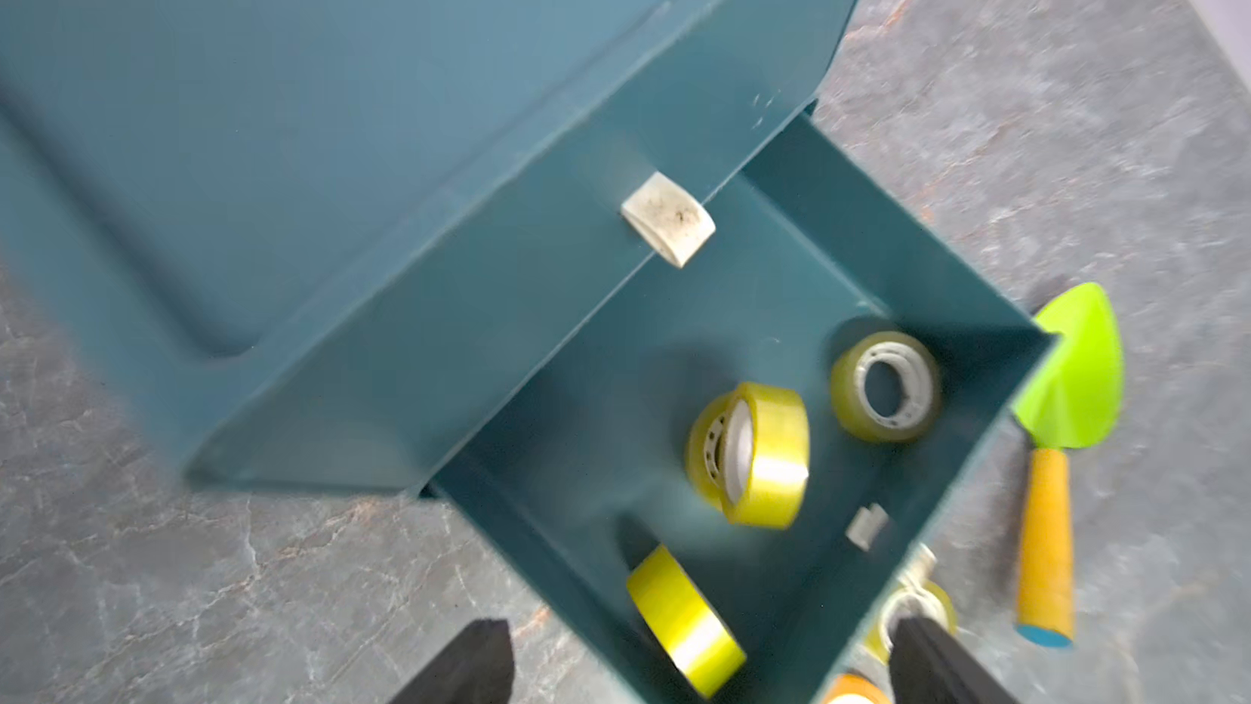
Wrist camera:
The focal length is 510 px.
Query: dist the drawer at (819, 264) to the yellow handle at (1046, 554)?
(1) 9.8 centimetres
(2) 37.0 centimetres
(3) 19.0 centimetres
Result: 3
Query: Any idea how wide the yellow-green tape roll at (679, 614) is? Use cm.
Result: 1.8 centimetres
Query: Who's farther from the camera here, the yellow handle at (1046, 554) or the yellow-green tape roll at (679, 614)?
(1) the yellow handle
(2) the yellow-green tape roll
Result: 1
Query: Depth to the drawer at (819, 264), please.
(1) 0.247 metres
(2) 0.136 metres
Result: 1
